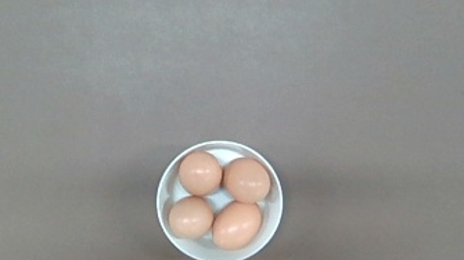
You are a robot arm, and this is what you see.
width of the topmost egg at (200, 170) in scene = 0.039 m
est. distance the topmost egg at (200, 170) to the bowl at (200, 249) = 0.083 m
